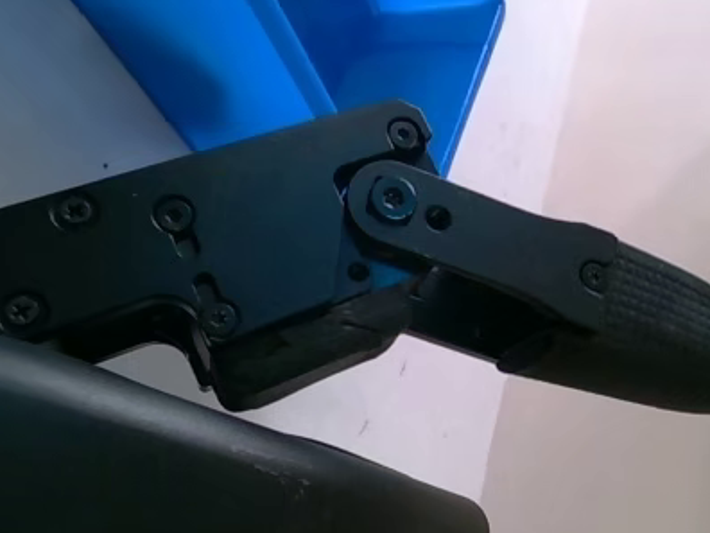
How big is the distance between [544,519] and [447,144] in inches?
11.67

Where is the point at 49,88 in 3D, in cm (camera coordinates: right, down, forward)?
(-8.9, -5.2, 22.3)

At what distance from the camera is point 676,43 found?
1.891 ft

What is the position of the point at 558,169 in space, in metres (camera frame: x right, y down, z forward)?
(0.169, -0.081, 0.578)

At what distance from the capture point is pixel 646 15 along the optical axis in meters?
0.60

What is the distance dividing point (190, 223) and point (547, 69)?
1.752 ft

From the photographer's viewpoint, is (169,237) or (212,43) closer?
(169,237)

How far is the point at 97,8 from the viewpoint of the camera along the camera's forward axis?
228 millimetres

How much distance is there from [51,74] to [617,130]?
46.4cm

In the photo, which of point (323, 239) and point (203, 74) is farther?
point (203, 74)

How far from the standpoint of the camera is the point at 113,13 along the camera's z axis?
0.743ft

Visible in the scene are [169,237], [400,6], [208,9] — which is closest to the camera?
[169,237]

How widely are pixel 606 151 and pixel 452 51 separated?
29.4 centimetres

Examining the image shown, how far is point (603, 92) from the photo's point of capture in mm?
589

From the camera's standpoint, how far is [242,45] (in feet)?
0.70

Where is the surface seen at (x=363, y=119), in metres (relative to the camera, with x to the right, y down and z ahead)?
(0.001, -0.018, 0.089)

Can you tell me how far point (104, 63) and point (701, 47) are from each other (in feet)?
1.64

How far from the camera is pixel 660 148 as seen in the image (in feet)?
1.80

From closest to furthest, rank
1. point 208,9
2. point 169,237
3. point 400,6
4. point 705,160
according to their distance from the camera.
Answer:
point 169,237
point 208,9
point 400,6
point 705,160

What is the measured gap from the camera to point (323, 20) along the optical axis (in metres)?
0.32

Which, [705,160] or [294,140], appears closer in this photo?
[294,140]

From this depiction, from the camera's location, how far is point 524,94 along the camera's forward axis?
525mm

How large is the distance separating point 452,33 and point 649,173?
290 millimetres
